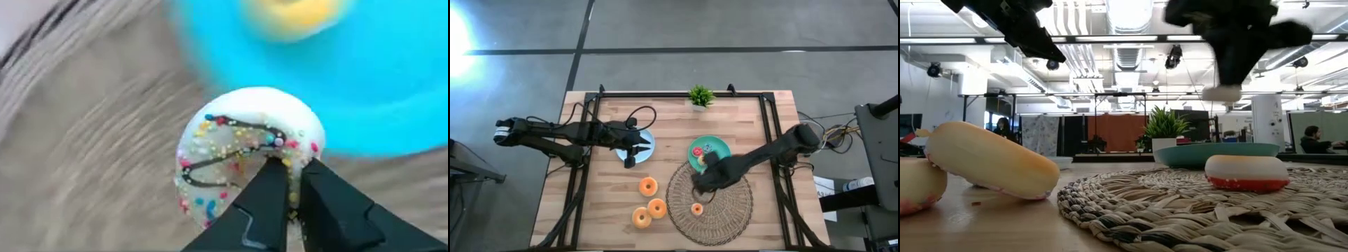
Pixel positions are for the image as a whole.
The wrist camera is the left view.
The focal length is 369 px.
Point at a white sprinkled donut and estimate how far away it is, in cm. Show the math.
Location: (247, 158)
Opposite edges: (176, 170), (324, 135)
Size in the image = √((324 − 176)² + (170 − 135)²) = 152 px
Actual size ≈ 4.5 cm
Distance = focal length × actual size / size in the image = 369 × 4.5 / 152 = 10.9 cm
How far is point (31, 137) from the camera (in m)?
0.216
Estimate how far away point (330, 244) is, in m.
0.074
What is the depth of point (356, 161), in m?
0.212
